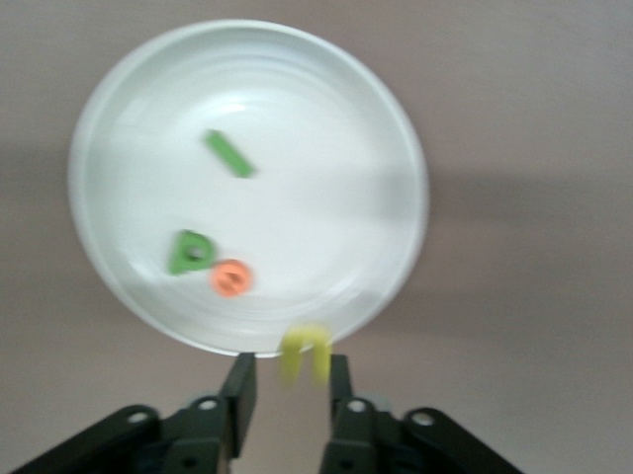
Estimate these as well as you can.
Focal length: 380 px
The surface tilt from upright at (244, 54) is 56°.
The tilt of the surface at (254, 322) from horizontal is 25°.
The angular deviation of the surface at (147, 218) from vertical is 78°.
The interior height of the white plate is 0.021 metres.
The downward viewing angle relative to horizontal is 70°.
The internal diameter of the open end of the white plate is 0.189 metres.
